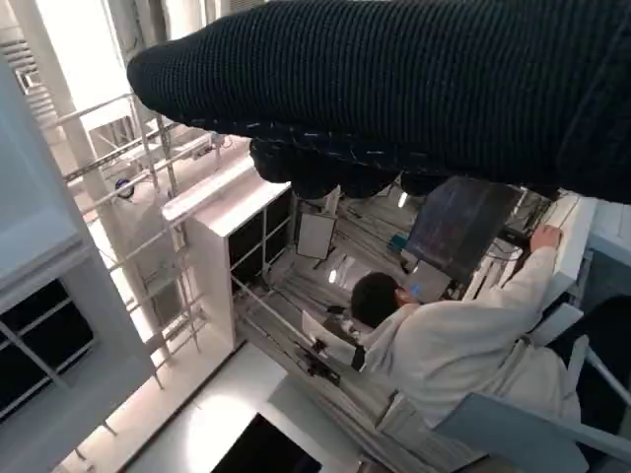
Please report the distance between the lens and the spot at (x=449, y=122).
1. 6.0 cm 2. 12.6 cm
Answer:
1
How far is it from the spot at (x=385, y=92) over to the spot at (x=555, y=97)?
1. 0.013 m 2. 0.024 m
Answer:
2
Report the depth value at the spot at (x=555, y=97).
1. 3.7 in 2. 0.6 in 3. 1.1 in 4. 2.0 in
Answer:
4
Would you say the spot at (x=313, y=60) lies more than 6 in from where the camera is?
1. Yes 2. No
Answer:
2
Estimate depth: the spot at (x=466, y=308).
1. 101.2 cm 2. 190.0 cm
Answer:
1
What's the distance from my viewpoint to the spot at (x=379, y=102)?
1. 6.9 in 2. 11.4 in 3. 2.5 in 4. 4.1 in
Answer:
3
